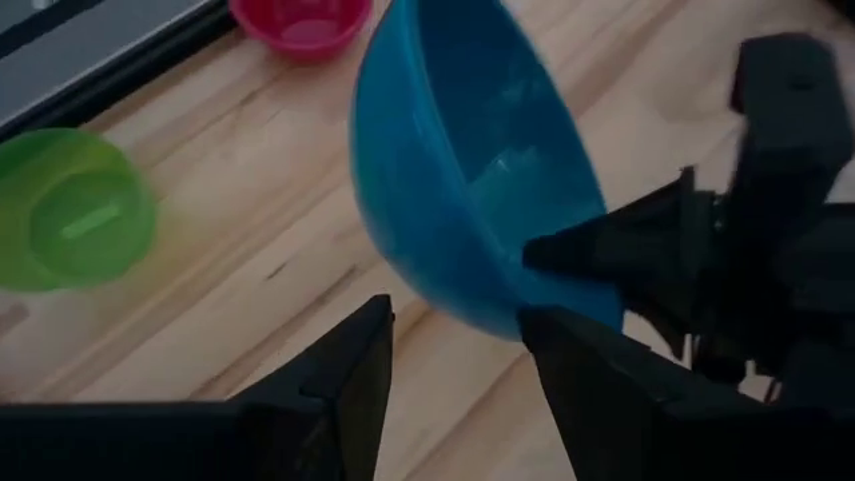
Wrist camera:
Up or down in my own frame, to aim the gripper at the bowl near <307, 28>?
Up.
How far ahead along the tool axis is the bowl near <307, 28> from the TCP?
Around 34.2cm.
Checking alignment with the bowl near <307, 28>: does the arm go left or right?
Left.
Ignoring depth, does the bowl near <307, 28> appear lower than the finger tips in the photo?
No.
